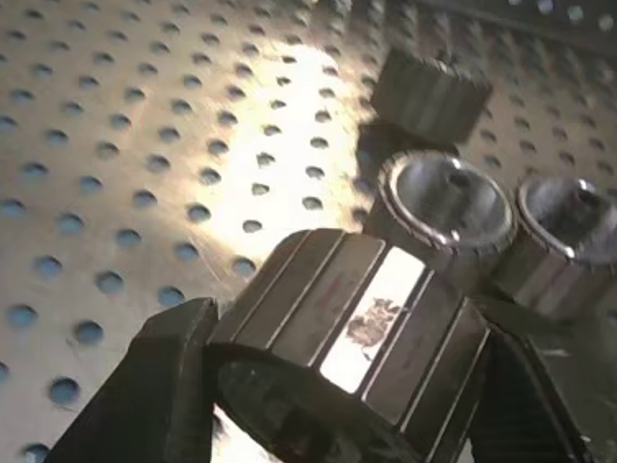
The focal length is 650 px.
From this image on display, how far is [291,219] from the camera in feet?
0.607

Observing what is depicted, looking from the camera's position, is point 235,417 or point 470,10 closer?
point 235,417

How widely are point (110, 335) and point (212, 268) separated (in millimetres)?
33

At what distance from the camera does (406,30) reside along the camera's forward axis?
0.922 ft

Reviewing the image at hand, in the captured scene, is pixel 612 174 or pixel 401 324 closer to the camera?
pixel 401 324

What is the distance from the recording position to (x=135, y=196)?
175 mm

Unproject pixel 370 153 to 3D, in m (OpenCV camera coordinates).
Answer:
(0.020, -0.026, 0.216)

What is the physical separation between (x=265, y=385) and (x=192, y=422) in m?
0.020

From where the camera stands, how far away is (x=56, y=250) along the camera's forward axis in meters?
0.154

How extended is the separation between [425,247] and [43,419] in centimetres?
9.8

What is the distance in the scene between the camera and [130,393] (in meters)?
0.076

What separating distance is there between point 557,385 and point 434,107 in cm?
14.7

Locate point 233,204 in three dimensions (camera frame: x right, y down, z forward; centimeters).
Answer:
(-2.2, -0.8, 18.3)

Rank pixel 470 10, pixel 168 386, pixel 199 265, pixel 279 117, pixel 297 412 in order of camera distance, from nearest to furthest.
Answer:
1. pixel 168 386
2. pixel 297 412
3. pixel 199 265
4. pixel 279 117
5. pixel 470 10

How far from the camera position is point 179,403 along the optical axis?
0.247 ft

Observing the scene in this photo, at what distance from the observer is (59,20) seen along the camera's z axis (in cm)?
22.3

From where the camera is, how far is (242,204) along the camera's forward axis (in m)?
0.184

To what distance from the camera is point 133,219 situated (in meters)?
0.169

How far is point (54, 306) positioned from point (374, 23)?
19.1cm

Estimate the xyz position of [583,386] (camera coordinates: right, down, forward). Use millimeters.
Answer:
(31, 18, 75)

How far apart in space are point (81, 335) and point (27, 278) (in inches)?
0.81

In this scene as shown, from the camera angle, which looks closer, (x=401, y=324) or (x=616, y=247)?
(x=401, y=324)

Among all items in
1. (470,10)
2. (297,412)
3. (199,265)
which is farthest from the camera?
(470,10)
